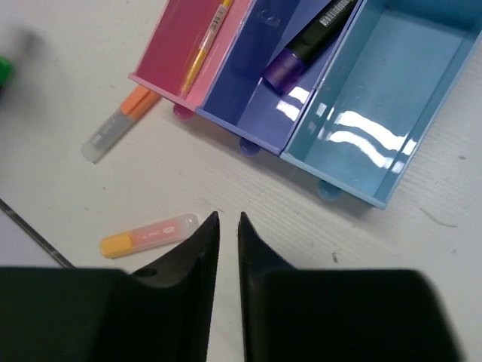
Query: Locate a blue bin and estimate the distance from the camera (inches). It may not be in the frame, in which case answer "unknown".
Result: (256, 105), 11.2 inches
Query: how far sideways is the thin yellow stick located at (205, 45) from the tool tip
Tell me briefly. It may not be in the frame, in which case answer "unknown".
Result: Around 1.3 inches to the left.
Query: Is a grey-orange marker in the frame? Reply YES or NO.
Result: YES.
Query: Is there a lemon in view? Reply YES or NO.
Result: NO.
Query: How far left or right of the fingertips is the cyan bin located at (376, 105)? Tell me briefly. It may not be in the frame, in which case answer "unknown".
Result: Looks like 4.8 inches to the right.
